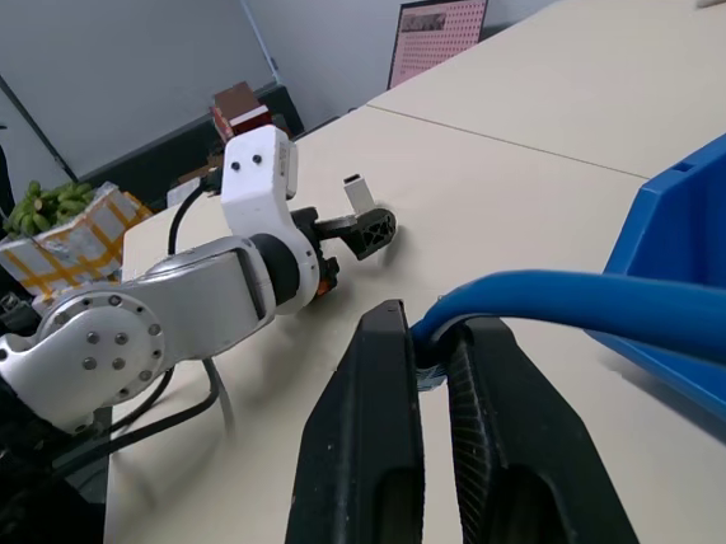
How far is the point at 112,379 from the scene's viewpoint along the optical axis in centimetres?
24.6

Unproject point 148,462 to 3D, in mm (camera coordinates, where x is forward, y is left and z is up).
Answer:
(298, 127, -113)

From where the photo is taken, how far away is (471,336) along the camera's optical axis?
0.079 m

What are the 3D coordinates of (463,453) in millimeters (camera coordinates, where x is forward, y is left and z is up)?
(72, -15, -26)

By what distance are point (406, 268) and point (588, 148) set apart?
7.18 inches

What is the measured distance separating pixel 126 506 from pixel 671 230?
0.303 meters

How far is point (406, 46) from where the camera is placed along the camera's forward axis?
1.209 m

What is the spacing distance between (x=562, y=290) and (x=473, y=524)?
0.033m

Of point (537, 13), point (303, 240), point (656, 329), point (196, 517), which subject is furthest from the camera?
point (537, 13)

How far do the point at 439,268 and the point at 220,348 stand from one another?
15.3cm

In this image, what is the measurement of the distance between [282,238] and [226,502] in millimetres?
155

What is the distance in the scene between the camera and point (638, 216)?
0.631 feet

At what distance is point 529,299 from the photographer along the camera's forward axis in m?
0.064

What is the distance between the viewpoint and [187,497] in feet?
0.870

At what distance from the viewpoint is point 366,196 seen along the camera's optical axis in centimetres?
43.2

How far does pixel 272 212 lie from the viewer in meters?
0.321

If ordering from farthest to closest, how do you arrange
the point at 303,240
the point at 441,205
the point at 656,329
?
the point at 441,205 > the point at 303,240 > the point at 656,329

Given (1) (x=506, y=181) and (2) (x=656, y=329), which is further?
(1) (x=506, y=181)

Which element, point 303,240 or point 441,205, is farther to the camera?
point 441,205

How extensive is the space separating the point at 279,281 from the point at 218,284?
0.155 ft

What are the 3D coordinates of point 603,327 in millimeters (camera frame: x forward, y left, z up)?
(58, -28, -7)

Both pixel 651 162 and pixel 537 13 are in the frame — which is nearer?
pixel 651 162

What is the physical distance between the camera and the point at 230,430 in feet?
0.964
